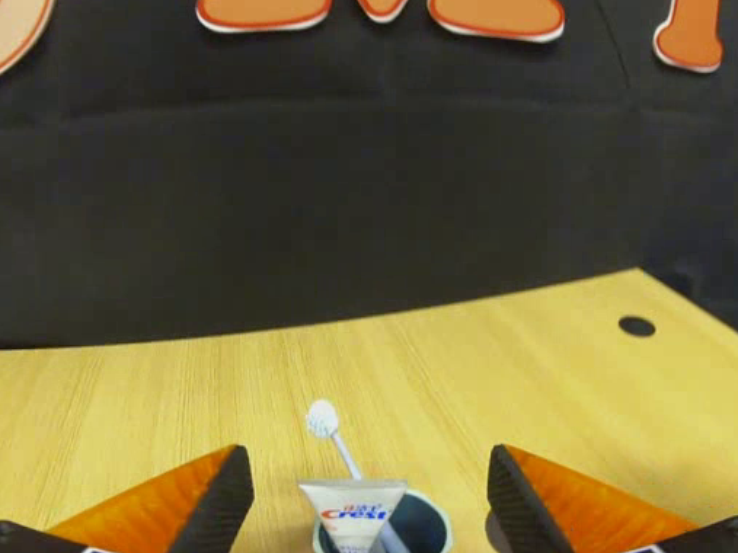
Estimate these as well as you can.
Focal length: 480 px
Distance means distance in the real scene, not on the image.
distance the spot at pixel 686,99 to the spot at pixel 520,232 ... 35.8 centimeters
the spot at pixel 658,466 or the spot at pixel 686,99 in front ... the spot at pixel 658,466
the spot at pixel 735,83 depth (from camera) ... 52.2 centimeters
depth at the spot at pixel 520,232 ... 61.3 centimeters
